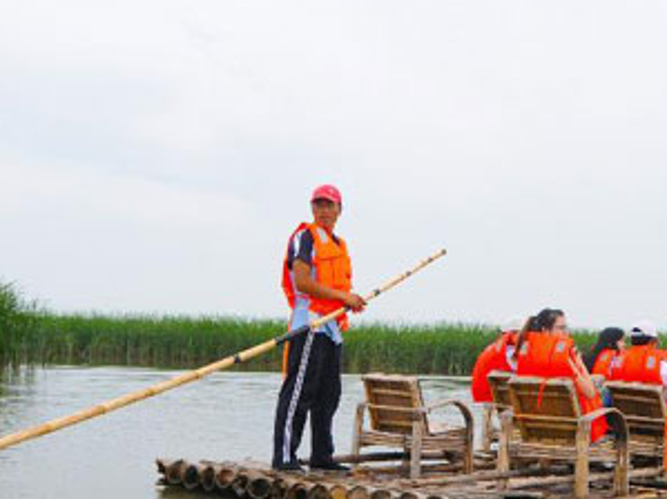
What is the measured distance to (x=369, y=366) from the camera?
35.6 m

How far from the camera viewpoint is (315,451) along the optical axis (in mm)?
10496

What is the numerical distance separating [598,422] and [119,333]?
92.3ft

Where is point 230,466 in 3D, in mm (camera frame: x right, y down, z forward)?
(-804, 1708, 9823)

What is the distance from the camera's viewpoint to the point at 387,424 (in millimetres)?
11102

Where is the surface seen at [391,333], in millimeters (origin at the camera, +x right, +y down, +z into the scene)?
(1655, 2400, 36207)

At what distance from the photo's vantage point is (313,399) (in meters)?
10.1

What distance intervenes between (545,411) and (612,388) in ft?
3.45

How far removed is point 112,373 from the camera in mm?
29844

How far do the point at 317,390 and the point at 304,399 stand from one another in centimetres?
13

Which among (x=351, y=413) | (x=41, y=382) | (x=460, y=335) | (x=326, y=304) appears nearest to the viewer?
(x=326, y=304)

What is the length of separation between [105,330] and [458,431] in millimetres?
26961

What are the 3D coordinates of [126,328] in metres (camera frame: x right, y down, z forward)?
(-6.28, 2.39, 37.88)

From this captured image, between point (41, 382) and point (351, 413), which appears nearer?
point (351, 413)

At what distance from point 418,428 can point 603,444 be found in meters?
2.04

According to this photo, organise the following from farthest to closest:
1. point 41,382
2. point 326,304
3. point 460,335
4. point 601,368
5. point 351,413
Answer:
1. point 460,335
2. point 41,382
3. point 351,413
4. point 601,368
5. point 326,304

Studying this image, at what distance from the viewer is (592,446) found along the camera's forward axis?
37.1ft

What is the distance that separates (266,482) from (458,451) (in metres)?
3.46

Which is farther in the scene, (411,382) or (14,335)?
(14,335)

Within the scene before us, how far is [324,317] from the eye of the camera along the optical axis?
9.88 m

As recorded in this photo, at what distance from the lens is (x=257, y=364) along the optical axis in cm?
3616

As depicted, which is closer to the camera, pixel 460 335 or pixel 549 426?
pixel 549 426

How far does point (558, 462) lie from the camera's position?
1142 centimetres
